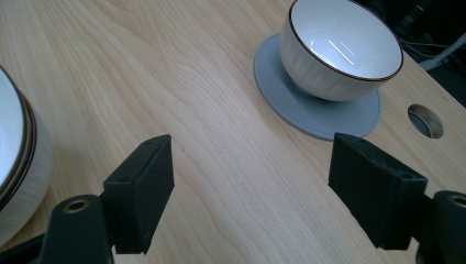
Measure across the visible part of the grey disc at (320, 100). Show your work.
Actual size ≈ 15.0 cm
Opposite edges: (254, 62), (371, 129)
Size in pixels = √((371 - 254)² + (129 - 62)²) = 135 px
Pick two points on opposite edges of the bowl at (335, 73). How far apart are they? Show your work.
Actual size ≈ 11.9 cm
Opposite edges: (280, 50), (401, 50)
Size in pixels = 401 - 280 = 121 px
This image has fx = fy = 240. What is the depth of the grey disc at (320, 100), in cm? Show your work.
Depth = focal length · actual size / size in pixels = 240 · 15.0 / 135 = 26.7 cm
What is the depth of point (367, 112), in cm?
27.3
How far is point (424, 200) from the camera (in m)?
0.066
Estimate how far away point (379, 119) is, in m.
0.277
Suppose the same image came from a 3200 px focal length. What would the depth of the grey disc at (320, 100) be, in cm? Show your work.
Depth = focal length · actual size / size in pixels = 3200 · 15.0 / 135 = 355.6 cm
